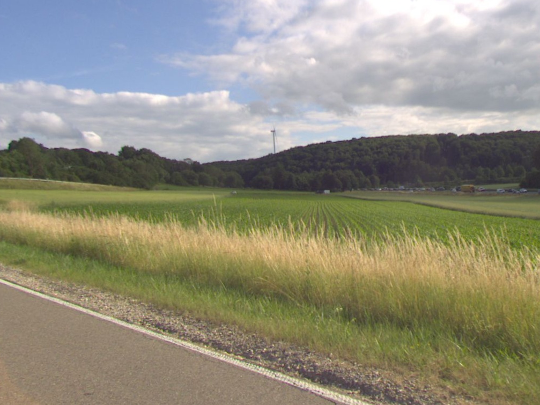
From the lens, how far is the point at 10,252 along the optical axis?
45.3 ft

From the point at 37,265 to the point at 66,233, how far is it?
2.45 m

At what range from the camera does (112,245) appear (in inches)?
481

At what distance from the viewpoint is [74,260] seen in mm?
12370

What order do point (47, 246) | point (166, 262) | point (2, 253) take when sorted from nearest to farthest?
point (166, 262)
point (2, 253)
point (47, 246)

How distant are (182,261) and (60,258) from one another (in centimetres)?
412

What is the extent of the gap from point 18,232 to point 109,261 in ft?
20.7

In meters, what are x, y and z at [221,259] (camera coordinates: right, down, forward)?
(-0.80, 0.94, 9.41)

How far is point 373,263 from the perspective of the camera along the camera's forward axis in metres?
8.82

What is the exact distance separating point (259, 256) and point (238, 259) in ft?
3.51

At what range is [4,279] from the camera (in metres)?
10.7

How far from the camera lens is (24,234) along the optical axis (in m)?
16.9

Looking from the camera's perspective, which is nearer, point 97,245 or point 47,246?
point 97,245

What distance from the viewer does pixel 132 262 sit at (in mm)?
11444

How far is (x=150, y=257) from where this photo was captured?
1142 centimetres

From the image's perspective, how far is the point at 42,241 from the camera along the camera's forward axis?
15.7 meters

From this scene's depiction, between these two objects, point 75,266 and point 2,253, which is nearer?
point 75,266

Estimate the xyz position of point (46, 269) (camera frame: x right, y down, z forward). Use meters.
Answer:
(-4.25, 1.23, 11.07)

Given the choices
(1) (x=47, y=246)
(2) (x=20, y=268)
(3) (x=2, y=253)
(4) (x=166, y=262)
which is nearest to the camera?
(4) (x=166, y=262)

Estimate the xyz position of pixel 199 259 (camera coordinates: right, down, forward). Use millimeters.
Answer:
(-1215, 970, 9816)

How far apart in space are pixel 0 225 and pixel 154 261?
32.8 feet

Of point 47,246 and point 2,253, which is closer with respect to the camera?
point 2,253

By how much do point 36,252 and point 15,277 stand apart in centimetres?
307
